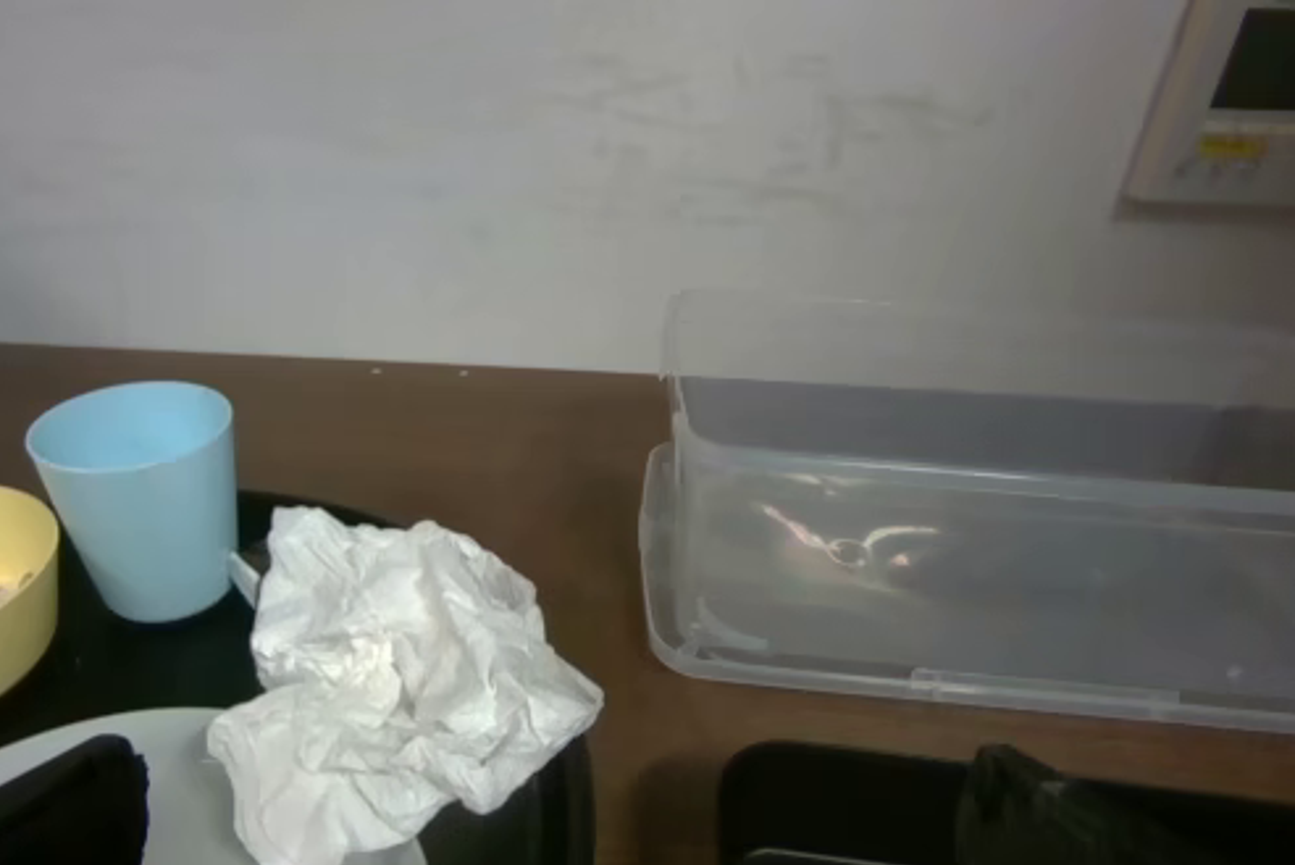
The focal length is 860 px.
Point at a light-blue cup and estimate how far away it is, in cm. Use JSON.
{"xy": [130, 445], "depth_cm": 37.3}
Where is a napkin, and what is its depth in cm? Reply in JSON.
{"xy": [424, 705], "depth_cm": 27.0}
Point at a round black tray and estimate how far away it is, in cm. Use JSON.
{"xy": [510, 858], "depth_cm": 26.5}
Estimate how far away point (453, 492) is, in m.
0.47
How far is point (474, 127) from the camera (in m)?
0.55
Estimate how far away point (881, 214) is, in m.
0.56
